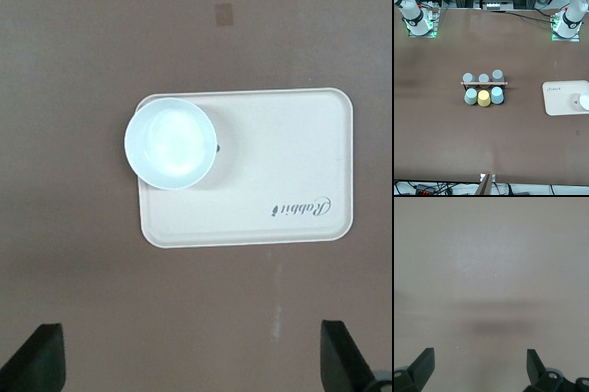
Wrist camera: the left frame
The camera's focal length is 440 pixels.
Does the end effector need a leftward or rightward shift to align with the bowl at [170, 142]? Left.
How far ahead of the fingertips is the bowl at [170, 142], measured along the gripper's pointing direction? 439 millimetres.
